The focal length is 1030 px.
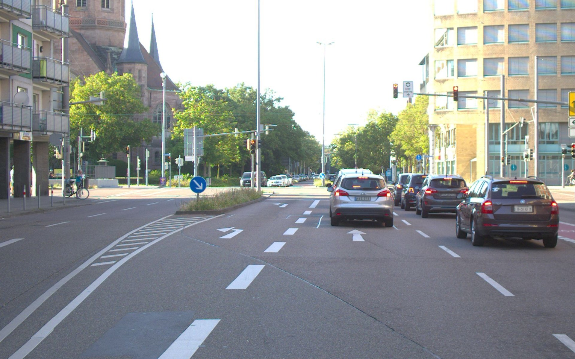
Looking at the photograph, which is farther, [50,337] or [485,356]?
[50,337]

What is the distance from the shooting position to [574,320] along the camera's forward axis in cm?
1046

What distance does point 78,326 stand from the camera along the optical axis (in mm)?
9818

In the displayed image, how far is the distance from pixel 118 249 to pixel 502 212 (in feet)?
24.9

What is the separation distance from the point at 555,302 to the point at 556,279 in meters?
2.70

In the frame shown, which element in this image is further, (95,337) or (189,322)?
(189,322)

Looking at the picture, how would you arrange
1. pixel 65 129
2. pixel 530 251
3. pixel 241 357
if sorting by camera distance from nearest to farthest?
pixel 241 357, pixel 530 251, pixel 65 129

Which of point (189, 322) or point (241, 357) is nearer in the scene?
point (241, 357)

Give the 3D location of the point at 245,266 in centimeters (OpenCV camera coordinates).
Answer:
(-60, 135, 1545)

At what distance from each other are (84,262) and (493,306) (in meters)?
7.67

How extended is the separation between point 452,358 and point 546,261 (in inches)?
402

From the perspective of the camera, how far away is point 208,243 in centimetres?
2066

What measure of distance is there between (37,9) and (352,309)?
43.0 metres

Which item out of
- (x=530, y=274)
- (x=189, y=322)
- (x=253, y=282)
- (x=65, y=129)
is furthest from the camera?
(x=65, y=129)

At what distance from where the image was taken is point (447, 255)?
725 inches

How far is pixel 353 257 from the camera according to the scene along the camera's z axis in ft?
57.5

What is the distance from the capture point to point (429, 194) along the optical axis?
34586mm

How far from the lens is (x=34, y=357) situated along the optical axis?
8.29 meters

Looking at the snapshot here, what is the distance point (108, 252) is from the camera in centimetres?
1863

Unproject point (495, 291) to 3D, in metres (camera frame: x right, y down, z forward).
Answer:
(2.63, 1.45, 12.88)

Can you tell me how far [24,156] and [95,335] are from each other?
47.4 meters

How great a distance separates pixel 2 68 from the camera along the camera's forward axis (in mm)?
48352

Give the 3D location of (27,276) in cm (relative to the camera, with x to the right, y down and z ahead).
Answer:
(-368, 143, 1463)
